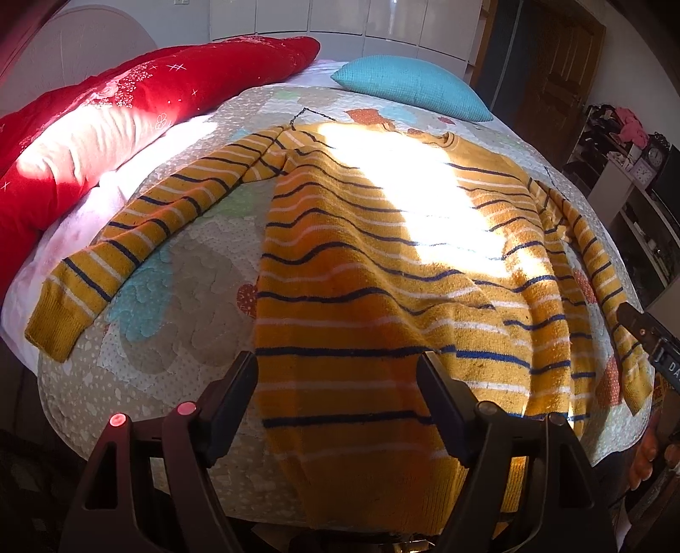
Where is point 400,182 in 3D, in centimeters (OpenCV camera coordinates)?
(7.6, -12.2, 28.9)

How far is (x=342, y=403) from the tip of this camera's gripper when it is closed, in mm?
31

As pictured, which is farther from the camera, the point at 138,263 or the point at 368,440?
the point at 138,263

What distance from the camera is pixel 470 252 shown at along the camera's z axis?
23.0 cm

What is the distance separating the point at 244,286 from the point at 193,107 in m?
0.483

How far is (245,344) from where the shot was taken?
0.523 ft

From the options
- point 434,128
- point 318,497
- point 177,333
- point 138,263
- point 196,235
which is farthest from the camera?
point 434,128

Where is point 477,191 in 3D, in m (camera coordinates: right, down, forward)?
(0.186, -0.124, 0.296)

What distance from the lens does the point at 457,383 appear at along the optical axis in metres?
0.087

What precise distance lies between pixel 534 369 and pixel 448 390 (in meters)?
0.144

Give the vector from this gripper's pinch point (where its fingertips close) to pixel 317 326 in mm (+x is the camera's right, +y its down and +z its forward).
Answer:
(-12, -9, 31)

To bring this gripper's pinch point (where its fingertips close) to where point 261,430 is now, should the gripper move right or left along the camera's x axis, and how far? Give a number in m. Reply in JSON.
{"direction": "left", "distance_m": 0.045}

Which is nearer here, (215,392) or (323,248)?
(215,392)

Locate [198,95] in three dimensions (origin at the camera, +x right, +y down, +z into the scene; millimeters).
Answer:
(-289, -393, 380)

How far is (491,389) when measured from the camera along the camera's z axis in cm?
14.1

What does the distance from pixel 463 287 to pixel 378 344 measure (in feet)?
0.305

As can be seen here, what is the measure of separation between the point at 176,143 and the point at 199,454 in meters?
0.464

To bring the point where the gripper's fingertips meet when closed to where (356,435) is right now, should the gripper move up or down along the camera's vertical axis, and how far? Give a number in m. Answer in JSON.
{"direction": "down", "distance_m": 0.048}

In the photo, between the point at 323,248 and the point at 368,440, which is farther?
the point at 323,248

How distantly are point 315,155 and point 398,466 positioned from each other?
30.1 centimetres

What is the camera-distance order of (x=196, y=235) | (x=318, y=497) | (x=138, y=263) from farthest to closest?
1. (x=196, y=235)
2. (x=138, y=263)
3. (x=318, y=497)

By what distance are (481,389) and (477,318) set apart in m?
0.049

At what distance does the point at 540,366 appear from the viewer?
0.156 meters

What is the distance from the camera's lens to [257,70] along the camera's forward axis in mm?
512

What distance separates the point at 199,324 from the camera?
163mm

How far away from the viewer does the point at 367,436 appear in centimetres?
12.5

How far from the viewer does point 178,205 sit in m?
0.206
